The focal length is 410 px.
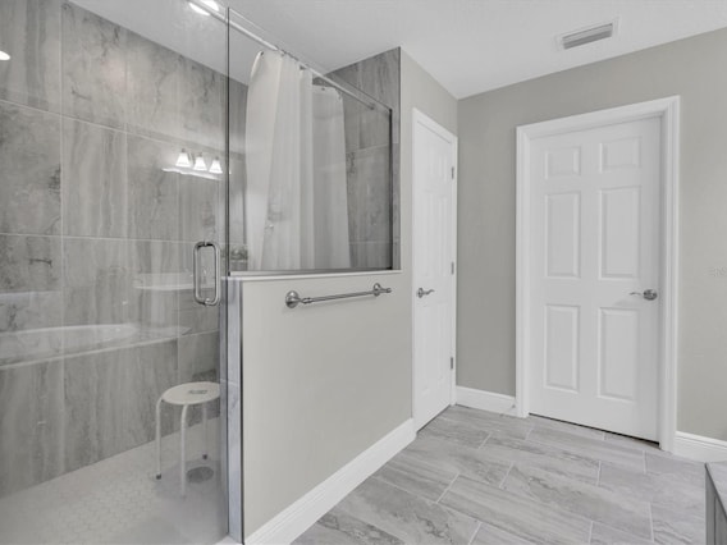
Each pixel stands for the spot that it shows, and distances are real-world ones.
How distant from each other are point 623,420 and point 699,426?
38 cm

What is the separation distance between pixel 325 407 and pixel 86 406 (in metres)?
1.02

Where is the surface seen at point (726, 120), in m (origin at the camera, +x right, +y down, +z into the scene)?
(1.98, -0.83, 2.32)

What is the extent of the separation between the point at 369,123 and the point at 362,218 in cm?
54

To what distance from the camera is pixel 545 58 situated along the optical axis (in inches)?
103

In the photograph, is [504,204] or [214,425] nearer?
[214,425]

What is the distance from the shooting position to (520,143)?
2932 mm

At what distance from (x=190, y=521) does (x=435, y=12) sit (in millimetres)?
2488

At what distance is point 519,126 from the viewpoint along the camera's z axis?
2947 millimetres

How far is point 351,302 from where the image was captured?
2.04 m

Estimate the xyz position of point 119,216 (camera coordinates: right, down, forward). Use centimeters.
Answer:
(-70, -16, 114)

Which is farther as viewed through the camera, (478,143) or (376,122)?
(478,143)

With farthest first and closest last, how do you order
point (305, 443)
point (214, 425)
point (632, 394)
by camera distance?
point (632, 394)
point (305, 443)
point (214, 425)

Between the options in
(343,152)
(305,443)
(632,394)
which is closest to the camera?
(305,443)

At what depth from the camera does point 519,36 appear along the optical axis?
2341 millimetres

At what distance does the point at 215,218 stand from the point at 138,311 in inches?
16.0

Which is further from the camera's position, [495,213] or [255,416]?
[495,213]

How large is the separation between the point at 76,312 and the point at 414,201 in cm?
195

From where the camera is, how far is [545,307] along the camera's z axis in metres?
2.96

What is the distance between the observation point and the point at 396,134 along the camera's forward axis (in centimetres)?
244

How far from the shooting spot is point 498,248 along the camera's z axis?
305 cm

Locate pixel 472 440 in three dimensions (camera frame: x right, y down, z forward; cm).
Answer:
(68, 106, 259)

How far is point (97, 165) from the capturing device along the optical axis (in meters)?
1.08
